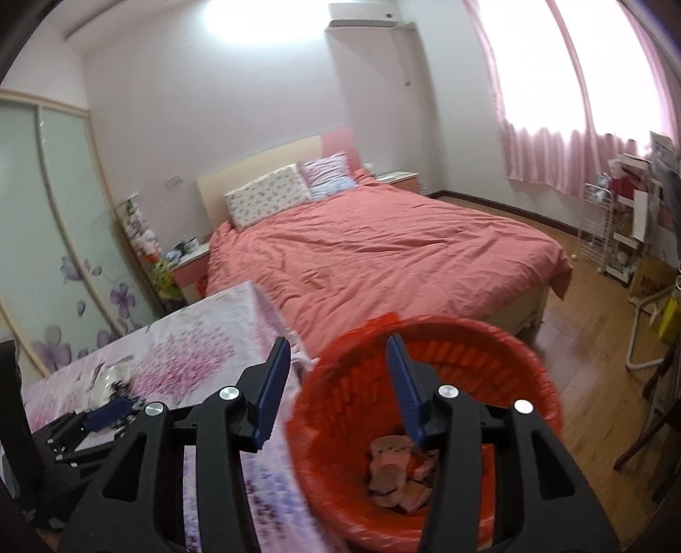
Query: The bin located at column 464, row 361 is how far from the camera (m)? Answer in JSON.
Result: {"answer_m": 0.32}
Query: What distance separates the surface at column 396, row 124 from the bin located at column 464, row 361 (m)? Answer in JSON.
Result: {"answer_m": 2.79}
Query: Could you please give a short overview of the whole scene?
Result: This is a bedroom with a large bed in coral-pink bedding, pink curtains over a bright window and sliding doors decorated with purple flowers. In the foreground, black gripper fingers are in front of a red-orange basket holding a few small items, next to a surface covered with a floral cloth. A wall-mounted air conditioner is near the ceiling, and a cluttered rack stands on the right.
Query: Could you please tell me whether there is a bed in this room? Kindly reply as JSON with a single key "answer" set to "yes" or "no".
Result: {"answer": "yes"}
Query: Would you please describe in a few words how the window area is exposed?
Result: Very bright and overexposed
